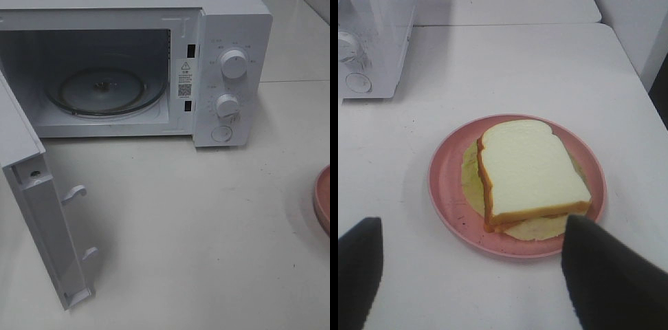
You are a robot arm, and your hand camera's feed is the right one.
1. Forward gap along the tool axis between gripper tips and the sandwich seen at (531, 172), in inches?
9.4 in
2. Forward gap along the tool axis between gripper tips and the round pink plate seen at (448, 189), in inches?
10.7 in
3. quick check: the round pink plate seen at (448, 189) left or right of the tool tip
left
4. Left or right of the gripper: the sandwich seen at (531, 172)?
right
